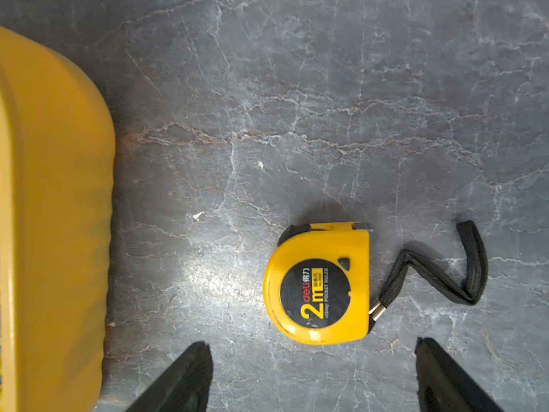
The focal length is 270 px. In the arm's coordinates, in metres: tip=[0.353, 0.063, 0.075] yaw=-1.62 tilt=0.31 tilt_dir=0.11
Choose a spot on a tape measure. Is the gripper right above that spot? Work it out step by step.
Tape measure: at (317, 270)
Spot straight below the gripper: (316, 304)
Offset right in the image ≈ 0.001 m
Offset up in the image ≈ 0.017 m
Image right, in the arm's axes = (cos(yaw), sin(yaw)) = (cos(-1.62), sin(-1.62)) = (-0.049, -0.999)
Image up, in the arm's axes = (-sin(yaw), cos(yaw)) = (0.999, -0.049)
Move = offset right × image right + offset up × image up = 0.001 × (-0.049, -0.999) + 0.017 × (0.999, -0.049) = (0.017, -0.002) m
New position = tip + move = (0.353, 0.063) + (0.017, -0.002) = (0.370, 0.061) m
Distance to move = √(0.017² + (-0.002)²) = 0.017 m
Lined up (within 0.02 m)? 0.017 < 0.02, so yes
